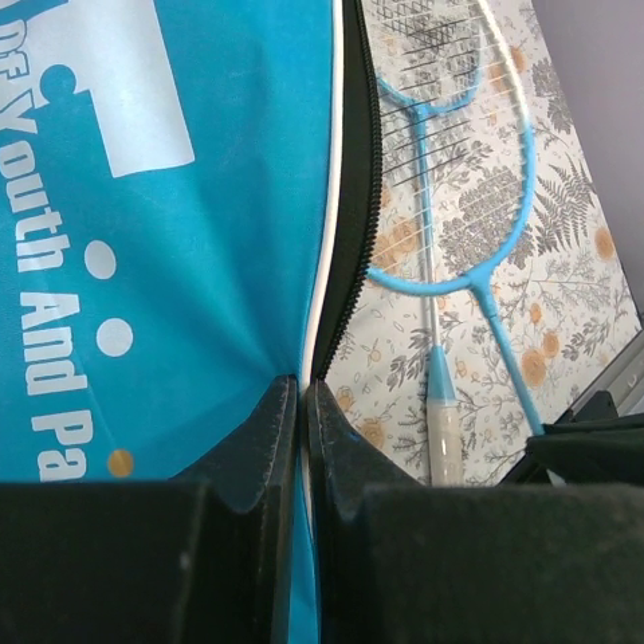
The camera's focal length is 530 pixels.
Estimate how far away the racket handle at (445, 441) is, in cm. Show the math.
True span ≈ 2.6 cm
Endpoints: (429, 443), (462, 441)
Apparent span = √((462 - 429)² + (443 - 441)²) = 33 px
Depth = focal length · true span / apparent span = 530 · 2.6 / 33 = 41.8 cm
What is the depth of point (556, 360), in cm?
54.9
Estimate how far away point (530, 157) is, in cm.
56.1
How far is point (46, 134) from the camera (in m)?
0.161
